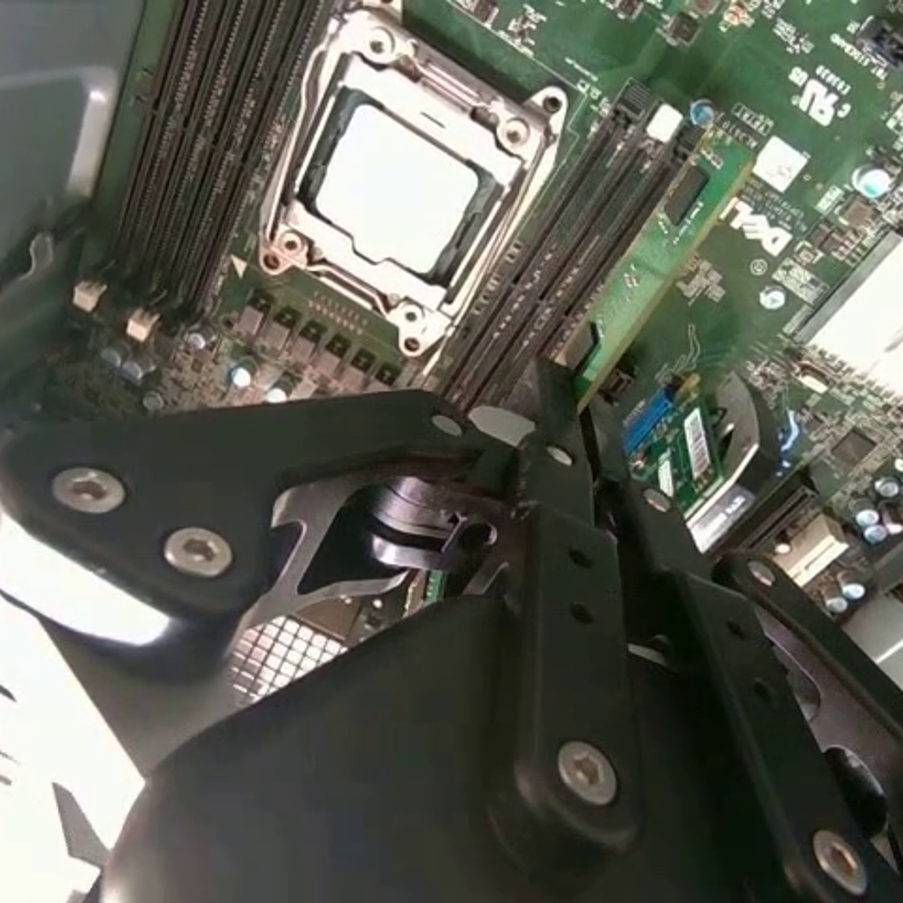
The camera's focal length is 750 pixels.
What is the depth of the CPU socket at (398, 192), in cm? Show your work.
Actual size ≈ 8.2 cm
Opposite edges: (352, 298), (455, 64)
Size in the image = √((455 − 352)² + (298 − 64)²) = 256 px
Depth = focal length × actual size / size in the image = 750 × 8.2 / 256 = 24.0 cm
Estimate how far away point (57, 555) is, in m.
0.068
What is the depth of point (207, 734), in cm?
6.2
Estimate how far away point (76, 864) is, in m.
0.196
